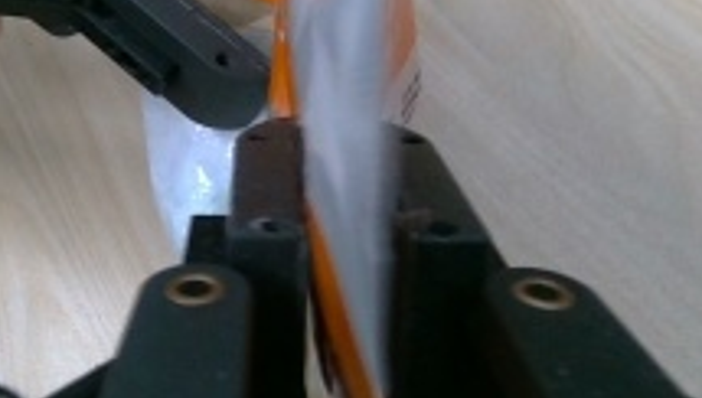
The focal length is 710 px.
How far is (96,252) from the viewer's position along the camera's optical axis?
219mm

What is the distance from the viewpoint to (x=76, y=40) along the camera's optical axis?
26.4cm

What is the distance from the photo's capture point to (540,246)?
0.197 metres

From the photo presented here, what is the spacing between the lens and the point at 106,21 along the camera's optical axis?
145 millimetres

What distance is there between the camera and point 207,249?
8.4 centimetres

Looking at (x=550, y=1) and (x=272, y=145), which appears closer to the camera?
(x=272, y=145)

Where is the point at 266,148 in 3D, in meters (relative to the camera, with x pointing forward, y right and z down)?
(0.094, -0.011, -0.007)

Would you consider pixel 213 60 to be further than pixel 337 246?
Yes

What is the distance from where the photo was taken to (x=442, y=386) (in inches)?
3.22

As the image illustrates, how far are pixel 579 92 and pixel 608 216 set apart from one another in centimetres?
4.0

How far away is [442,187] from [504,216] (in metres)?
0.119

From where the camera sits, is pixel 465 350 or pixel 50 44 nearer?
pixel 465 350

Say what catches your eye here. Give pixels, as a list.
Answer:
- thin film (344, 60)

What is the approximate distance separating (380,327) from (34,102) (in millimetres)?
218

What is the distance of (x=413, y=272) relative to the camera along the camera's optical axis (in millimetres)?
77

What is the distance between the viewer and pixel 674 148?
0.204 metres

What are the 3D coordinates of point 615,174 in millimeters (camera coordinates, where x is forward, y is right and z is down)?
(203, 71, -7)

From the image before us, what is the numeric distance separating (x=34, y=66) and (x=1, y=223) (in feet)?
0.226
